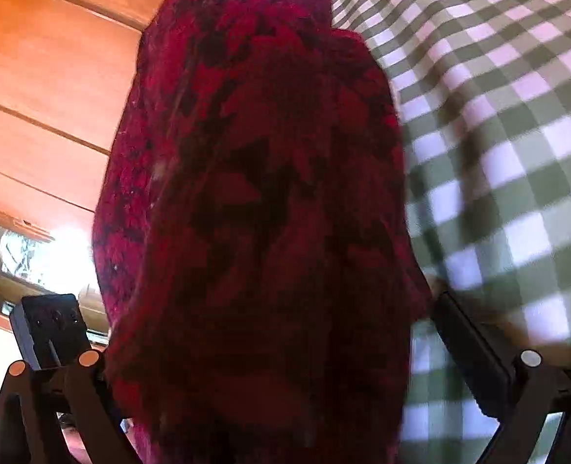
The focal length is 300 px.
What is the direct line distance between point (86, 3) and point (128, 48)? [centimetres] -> 12.9 cm
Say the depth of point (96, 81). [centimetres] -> 47.0 cm
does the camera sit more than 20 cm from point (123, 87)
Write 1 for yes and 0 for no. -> 1
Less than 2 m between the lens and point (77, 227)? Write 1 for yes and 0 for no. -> 1
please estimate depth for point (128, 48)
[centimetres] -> 42.1 cm
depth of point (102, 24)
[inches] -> 14.4 in
